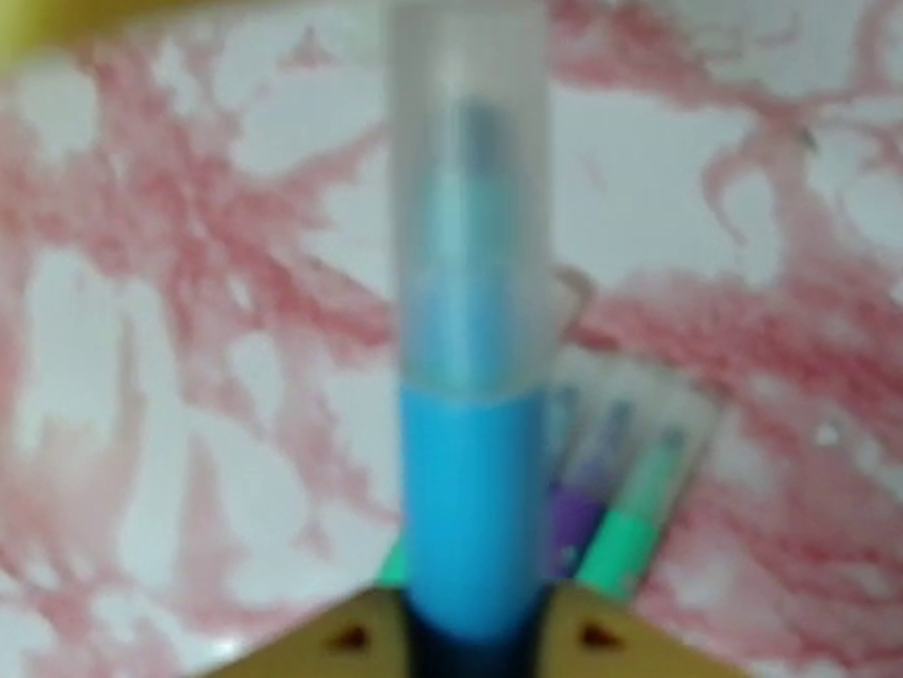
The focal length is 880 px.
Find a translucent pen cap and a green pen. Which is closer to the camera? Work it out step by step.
Translucent pen cap: at (467, 55), depth ≈ 7.4 cm
Green pen: at (623, 550), depth ≈ 20.1 cm
Comparison: 7.4 < 20.1
Closer to the camera: translucent pen cap
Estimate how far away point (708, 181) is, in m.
0.248
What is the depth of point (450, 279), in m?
0.075
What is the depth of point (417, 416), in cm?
7.7
